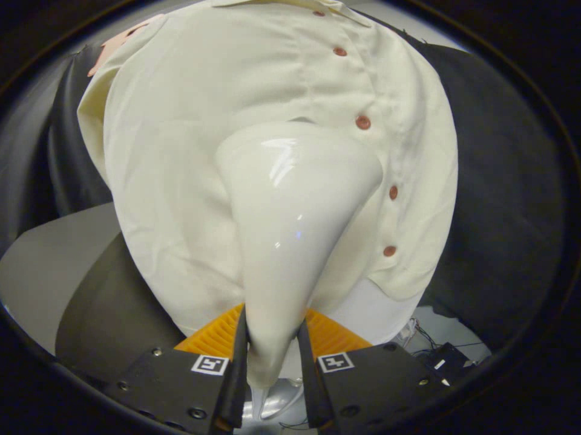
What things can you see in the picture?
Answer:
A gripper, a glossy white funnel-shaped object, a cream button-up shirt, dark material and some cables.
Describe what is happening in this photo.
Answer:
A gripper with dark fingers and orange ribbed parts is holding a glossy white, funnel-shaped object by its narrow end. Behind it is a cream shirt with reddish-brown buttons down the front. Dark material surrounds the shirt, and some cables and other items are visible at the lower right.
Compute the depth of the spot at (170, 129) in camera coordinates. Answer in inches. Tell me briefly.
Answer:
4.4 inches.
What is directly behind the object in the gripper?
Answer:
A cream button-up shirt
